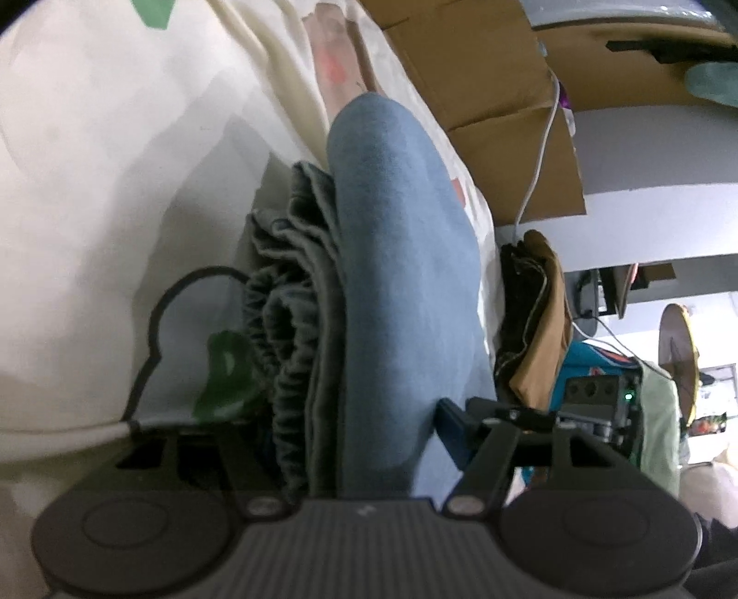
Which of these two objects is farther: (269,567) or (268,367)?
(268,367)

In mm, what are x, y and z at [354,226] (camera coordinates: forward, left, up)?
(110, 4, 34)

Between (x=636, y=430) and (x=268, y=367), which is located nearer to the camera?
(x=268, y=367)

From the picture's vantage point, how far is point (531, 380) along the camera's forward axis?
19.41 inches

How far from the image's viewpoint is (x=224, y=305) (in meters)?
0.127

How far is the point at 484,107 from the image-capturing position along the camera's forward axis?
443 mm

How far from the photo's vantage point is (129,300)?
9.3 cm

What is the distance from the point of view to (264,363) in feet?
0.446

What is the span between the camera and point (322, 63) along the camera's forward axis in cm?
20.1

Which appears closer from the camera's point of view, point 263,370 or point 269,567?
point 269,567

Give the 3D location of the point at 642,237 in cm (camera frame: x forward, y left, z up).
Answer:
(56.4, -61.9, 20.9)

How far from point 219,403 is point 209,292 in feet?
0.140

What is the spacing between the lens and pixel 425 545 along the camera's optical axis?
50mm

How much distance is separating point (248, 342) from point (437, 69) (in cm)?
51.6

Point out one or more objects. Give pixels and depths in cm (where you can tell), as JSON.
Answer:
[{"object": "cream bedsheet", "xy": [92, 184], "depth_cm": 8.0}, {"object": "white cable", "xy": [541, 152]}, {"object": "brown garment", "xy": [550, 330], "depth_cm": 50.2}]

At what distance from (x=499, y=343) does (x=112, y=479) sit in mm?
557

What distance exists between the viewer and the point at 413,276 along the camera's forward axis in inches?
4.64

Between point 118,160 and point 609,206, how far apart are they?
0.750 metres
